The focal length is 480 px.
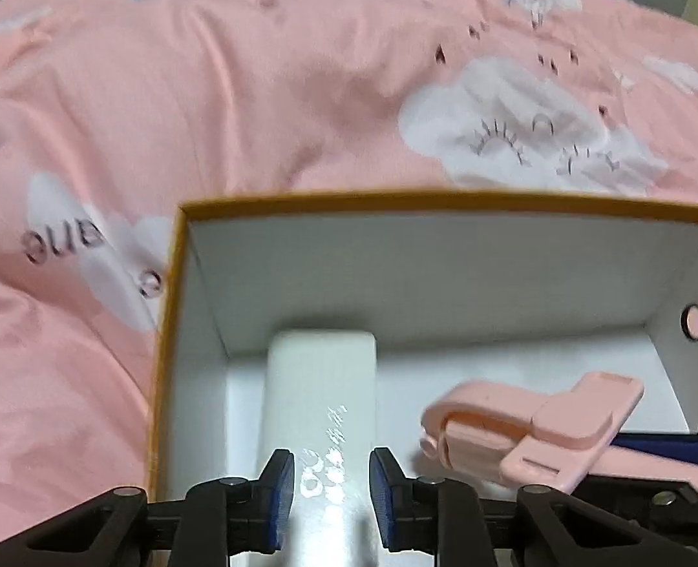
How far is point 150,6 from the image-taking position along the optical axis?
1.191 feet

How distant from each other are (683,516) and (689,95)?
0.745 meters

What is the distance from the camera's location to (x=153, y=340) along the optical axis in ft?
0.750

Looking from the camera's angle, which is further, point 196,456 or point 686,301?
point 686,301

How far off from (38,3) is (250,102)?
574mm

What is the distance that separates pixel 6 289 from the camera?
224mm

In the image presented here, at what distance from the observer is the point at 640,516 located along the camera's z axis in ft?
0.366

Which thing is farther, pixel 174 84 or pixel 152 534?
pixel 174 84

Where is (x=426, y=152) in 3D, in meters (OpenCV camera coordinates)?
(0.059, -0.101, 0.353)

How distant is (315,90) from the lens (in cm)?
33.0

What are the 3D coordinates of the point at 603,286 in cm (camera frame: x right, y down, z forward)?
(15.5, -0.2, 26.5)

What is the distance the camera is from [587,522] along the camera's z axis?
77 millimetres

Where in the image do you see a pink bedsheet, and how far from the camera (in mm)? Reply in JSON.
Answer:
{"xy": [203, 108], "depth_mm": 307}

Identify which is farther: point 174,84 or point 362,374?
point 174,84

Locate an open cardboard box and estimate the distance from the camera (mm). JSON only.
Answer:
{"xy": [446, 199], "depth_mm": 208}

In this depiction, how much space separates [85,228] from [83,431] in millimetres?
107

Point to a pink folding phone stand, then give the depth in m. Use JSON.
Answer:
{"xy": [534, 424], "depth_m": 0.155}

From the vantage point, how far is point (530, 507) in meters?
0.084

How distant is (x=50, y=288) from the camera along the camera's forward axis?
8.85 inches

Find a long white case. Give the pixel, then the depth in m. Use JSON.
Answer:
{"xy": [320, 380], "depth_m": 0.232}

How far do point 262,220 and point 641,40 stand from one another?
2.764 feet
